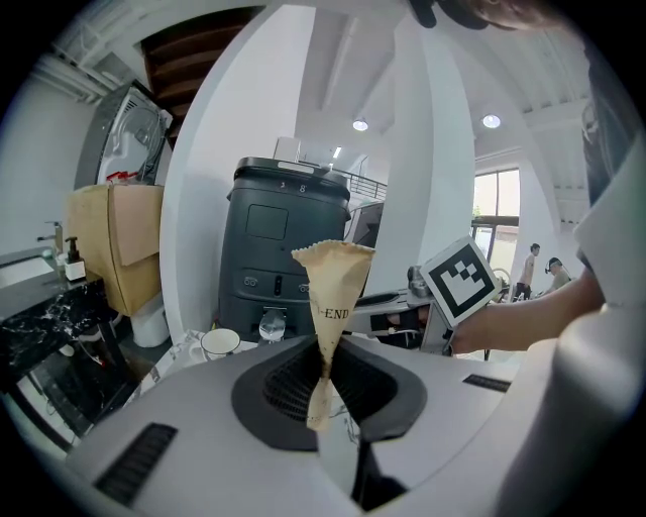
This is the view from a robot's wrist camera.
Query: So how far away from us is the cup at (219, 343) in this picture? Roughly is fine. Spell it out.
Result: nine inches
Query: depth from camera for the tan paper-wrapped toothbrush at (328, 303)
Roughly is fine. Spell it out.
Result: four inches
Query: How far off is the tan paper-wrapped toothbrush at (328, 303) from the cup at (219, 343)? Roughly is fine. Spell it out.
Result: eleven inches
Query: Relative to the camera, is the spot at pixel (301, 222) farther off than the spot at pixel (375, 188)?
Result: nope
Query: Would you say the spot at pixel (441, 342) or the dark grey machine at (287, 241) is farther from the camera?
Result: the dark grey machine at (287, 241)
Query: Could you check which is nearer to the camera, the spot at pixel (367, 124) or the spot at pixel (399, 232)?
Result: the spot at pixel (399, 232)
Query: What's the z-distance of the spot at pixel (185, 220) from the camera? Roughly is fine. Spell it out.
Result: nineteen inches
